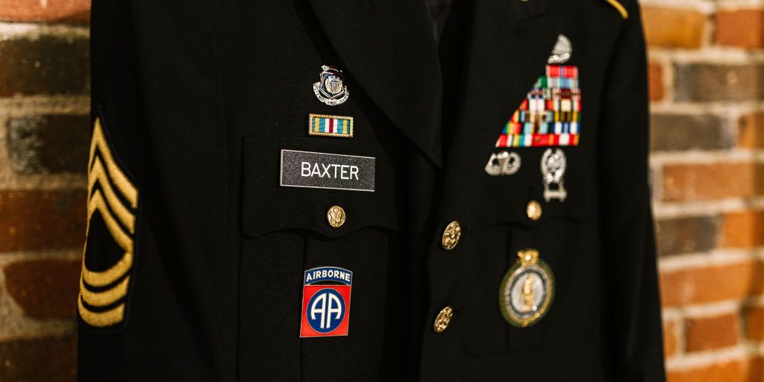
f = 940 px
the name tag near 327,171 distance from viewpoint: 64 centimetres
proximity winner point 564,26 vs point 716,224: point 564,26
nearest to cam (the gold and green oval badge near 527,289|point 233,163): point 233,163
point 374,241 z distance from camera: 66 centimetres
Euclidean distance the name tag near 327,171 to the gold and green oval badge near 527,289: 18 centimetres
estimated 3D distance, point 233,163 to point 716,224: 55 centimetres
